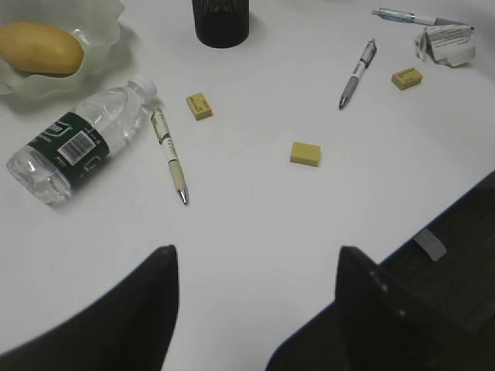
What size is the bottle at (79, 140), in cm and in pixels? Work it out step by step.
Actual size ≈ 17.4 cm
Opposite edges: (28, 189), (147, 77)
Size in pixels = √((147 - 28)² + (189 - 77)²) = 163 px
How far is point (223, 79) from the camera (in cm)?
50.0
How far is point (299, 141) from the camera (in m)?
0.438
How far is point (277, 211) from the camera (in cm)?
38.5
